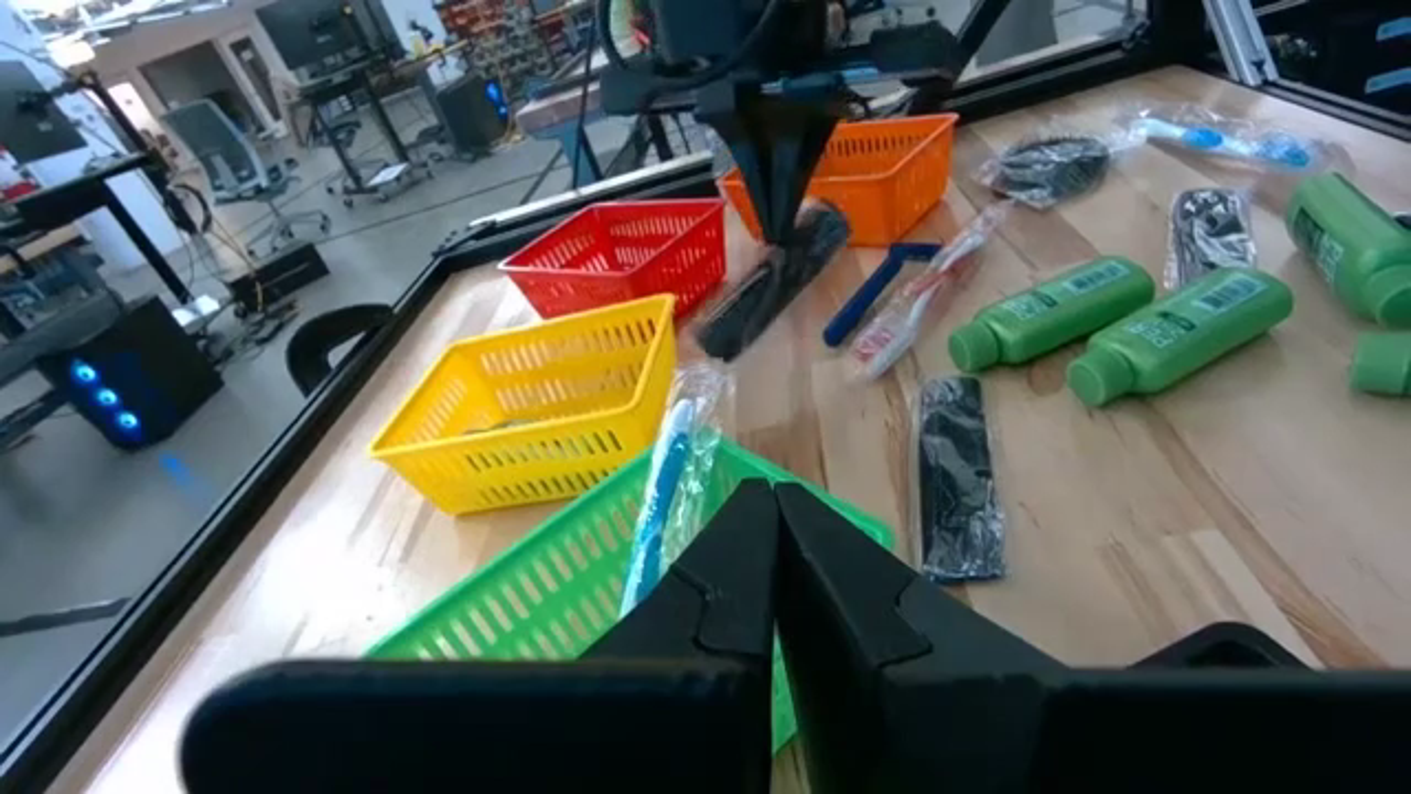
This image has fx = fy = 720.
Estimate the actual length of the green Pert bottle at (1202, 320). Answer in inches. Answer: The actual length of the green Pert bottle at (1202, 320) is close to 3.9in.
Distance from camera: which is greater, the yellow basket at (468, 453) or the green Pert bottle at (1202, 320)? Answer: As for the yellow basket at (468, 453) and the green Pert bottle at (1202, 320), the farther away is the yellow basket.
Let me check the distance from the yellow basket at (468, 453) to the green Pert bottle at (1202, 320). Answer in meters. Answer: As the crow flies, the yellow basket at (468, 453) to the green Pert bottle at (1202, 320) is 0.336m.
